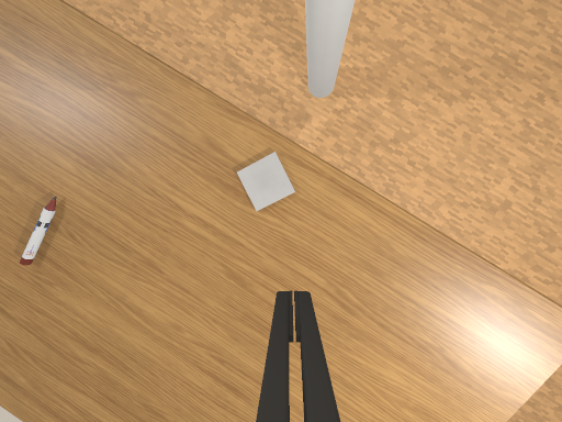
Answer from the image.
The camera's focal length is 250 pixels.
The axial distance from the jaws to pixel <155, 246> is 14.3cm.
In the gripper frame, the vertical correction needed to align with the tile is 3.4cm up.
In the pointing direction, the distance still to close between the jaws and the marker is 15.0cm.
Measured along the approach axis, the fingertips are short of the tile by 14.2cm.
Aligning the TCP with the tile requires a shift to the left.
